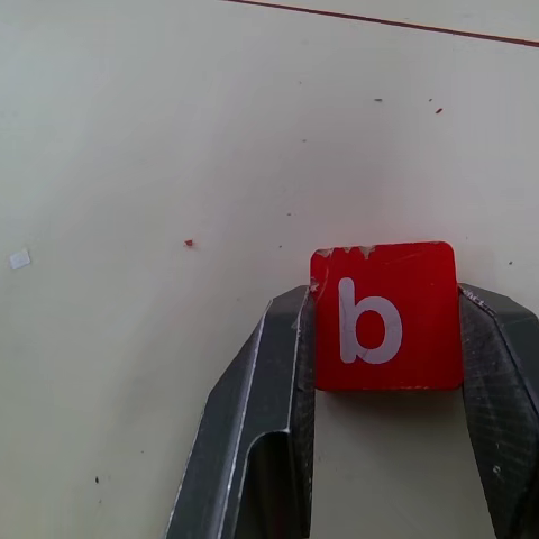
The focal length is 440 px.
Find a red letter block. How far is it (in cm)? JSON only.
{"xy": [387, 298], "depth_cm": 9.6}
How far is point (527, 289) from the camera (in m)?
0.108
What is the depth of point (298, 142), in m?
0.132
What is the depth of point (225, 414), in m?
0.064
